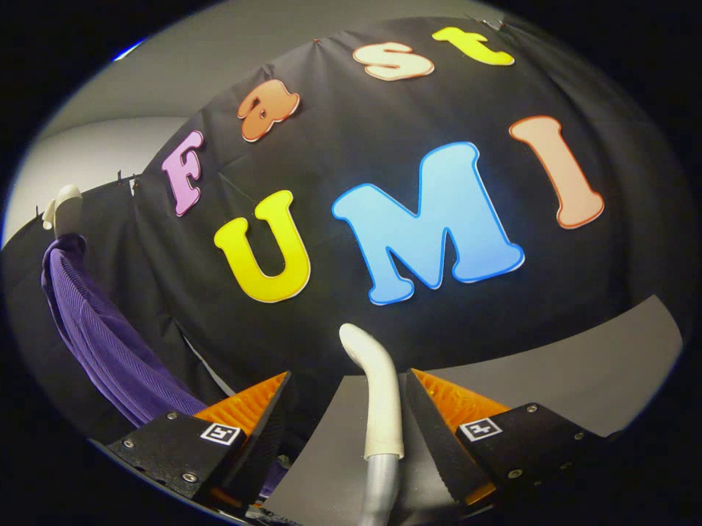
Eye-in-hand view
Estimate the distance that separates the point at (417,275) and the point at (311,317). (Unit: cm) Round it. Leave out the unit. 31
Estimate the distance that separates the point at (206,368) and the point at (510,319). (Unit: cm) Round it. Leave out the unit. 107
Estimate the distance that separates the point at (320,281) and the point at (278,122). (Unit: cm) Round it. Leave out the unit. 53
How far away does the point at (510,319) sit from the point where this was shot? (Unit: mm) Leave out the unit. 433
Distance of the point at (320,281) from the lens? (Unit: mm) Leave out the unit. 599
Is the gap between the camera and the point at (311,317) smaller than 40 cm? No.
